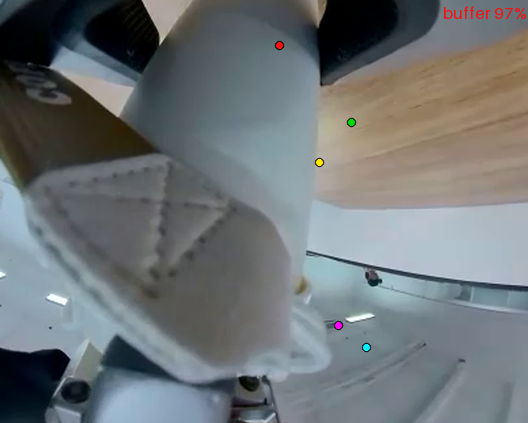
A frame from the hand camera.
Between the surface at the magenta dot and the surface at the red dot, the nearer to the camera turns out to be the surface at the red dot.
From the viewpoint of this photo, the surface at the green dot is 25 cm away.
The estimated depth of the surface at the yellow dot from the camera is 42 cm.
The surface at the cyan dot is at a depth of 450 cm.
